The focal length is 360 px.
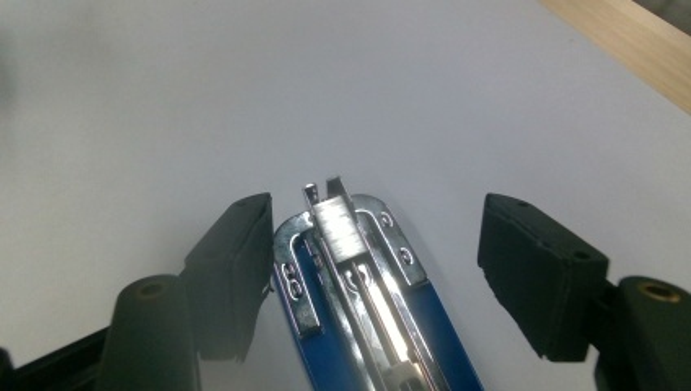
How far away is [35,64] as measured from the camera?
0.759 ft

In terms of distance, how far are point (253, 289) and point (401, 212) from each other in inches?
3.93

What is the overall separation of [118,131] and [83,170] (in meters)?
0.028

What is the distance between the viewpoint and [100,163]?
18.7 cm

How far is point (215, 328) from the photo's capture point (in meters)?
0.067

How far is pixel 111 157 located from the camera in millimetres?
189

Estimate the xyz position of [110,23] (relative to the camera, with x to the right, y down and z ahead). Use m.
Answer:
(-0.169, -0.123, 0.252)

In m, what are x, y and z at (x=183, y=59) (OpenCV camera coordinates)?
(-0.105, -0.088, 0.229)

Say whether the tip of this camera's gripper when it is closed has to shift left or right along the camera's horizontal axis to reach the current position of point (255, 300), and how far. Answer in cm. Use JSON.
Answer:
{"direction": "left", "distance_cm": 2.9}

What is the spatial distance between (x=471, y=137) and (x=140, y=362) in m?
0.179

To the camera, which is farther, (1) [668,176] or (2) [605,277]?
(1) [668,176]

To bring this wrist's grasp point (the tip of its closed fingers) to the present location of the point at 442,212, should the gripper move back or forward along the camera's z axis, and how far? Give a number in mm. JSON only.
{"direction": "forward", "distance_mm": 54}

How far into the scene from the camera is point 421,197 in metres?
0.171

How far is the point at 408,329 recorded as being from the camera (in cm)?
11.3

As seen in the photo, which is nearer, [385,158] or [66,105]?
[385,158]

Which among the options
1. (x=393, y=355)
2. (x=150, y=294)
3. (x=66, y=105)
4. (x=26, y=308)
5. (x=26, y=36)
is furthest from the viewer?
(x=26, y=36)

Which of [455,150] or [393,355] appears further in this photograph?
[455,150]

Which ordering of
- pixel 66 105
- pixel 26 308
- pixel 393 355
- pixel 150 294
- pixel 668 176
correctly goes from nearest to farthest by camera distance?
1. pixel 150 294
2. pixel 393 355
3. pixel 26 308
4. pixel 668 176
5. pixel 66 105

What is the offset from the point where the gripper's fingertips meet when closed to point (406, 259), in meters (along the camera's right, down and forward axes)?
(0.015, 0.019, 0.027)

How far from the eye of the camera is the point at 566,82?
20.9 cm

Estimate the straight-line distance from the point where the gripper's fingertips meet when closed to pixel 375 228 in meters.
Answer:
0.032

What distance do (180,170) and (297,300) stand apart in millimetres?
100

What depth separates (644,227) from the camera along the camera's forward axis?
0.523ft

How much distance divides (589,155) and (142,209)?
8.89 inches

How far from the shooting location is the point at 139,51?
23.5cm

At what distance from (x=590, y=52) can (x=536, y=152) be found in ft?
0.312

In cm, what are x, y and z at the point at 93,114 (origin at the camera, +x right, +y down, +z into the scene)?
(-14.7, -4.7, 20.6)
